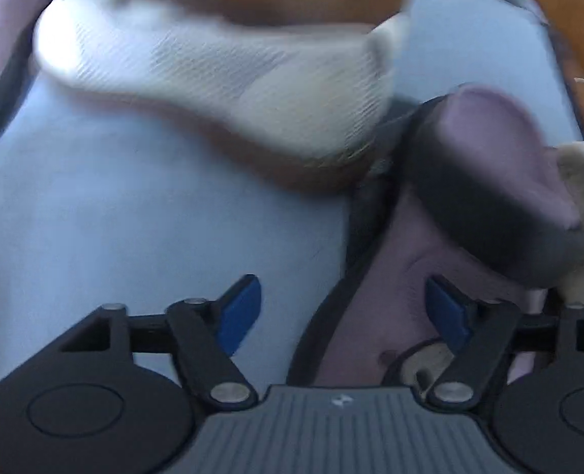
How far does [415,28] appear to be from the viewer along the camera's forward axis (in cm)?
39.5

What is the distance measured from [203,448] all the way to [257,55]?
7.55 inches

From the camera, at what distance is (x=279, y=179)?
0.248m

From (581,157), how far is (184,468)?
0.912ft

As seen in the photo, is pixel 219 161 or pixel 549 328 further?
pixel 219 161

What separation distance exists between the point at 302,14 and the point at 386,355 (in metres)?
0.188

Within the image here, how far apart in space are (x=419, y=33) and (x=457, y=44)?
2.13 inches

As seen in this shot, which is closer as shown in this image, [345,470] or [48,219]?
[345,470]

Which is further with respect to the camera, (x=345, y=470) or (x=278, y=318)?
(x=278, y=318)

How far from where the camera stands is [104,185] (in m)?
0.231

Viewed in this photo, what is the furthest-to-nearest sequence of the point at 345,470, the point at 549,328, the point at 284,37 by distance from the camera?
the point at 284,37 → the point at 549,328 → the point at 345,470

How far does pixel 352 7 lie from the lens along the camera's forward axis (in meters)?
0.200

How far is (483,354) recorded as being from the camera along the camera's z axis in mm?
72

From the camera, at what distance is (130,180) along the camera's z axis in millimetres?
237

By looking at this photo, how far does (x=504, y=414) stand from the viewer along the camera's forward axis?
0.051 meters

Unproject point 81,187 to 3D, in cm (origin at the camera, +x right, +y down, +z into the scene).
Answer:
(-14.2, -2.9, 22.6)

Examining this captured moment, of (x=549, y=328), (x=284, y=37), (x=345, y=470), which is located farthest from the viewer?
(x=284, y=37)

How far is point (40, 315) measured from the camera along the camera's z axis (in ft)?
0.615

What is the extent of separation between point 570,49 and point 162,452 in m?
0.720

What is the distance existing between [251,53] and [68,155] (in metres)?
0.149

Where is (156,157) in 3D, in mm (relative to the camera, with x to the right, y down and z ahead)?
(-95, -53, 249)

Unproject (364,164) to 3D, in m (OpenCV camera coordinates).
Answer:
(0.047, -0.047, 0.245)

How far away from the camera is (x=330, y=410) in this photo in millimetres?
59
